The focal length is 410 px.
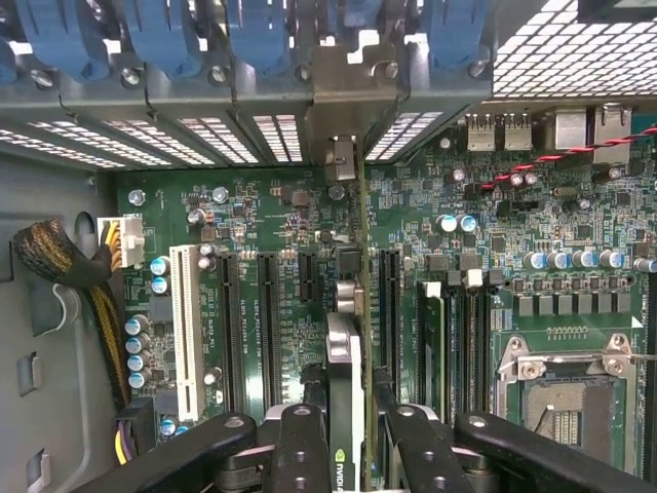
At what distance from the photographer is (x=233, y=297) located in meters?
0.20

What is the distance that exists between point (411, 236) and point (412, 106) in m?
0.11

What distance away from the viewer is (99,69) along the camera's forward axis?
0.09m

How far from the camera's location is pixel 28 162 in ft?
0.48

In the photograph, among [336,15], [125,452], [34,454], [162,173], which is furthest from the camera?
[162,173]

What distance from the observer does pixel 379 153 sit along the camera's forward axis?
173 millimetres

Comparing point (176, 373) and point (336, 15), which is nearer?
point (336, 15)

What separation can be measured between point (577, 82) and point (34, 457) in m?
0.25

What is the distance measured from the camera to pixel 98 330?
191mm

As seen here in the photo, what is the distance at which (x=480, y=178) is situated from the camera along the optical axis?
205mm

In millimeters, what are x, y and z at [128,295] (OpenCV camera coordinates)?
(-101, 22, 204)

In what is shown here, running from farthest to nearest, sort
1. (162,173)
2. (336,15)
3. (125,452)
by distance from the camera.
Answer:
(162,173) → (125,452) → (336,15)

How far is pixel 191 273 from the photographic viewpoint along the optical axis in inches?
7.62

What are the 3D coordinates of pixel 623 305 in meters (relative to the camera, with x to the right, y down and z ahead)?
(0.154, 0.028, 0.208)

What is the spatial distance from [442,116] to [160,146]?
0.10m

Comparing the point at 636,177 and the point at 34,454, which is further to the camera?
the point at 636,177

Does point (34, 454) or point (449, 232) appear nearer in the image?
point (34, 454)

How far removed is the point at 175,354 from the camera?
8.13 inches

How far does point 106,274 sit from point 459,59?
145 millimetres

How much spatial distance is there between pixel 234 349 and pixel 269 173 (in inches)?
3.60

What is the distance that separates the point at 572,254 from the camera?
20.9cm

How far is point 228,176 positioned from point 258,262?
4.6 centimetres

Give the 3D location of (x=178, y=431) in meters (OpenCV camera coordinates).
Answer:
(-0.076, 0.091, 0.203)
